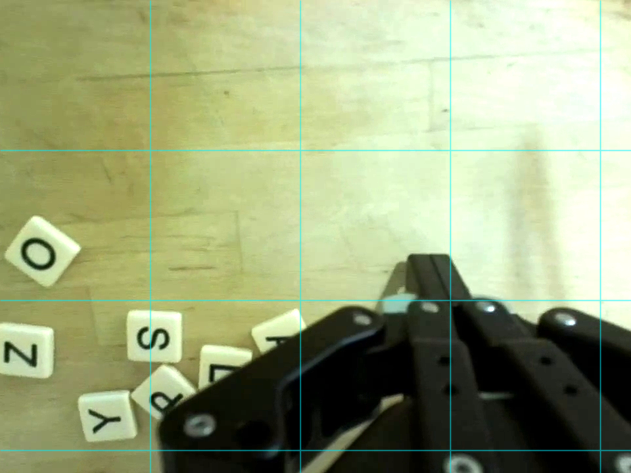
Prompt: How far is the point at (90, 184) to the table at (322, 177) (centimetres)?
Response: 8.0 centimetres

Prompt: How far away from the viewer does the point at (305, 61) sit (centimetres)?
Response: 15.9 centimetres

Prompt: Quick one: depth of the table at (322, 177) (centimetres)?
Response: 16.8 centimetres

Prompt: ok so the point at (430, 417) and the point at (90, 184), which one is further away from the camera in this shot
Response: the point at (90, 184)

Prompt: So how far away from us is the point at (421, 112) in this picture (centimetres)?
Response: 16.2 centimetres

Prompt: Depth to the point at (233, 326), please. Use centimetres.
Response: 18.0 centimetres

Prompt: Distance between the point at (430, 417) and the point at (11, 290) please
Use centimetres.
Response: 16.3 centimetres

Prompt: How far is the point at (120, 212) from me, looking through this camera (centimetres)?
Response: 17.1 centimetres

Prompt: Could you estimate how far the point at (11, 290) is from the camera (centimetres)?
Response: 17.8 centimetres

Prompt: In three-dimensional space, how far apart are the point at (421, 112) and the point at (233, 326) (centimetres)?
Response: 10.2 centimetres

